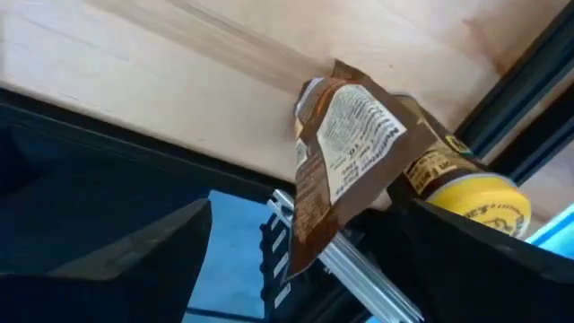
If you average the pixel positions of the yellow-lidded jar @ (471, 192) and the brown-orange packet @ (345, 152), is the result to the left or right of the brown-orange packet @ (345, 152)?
Right
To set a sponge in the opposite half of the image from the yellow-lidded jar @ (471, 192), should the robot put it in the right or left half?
Left
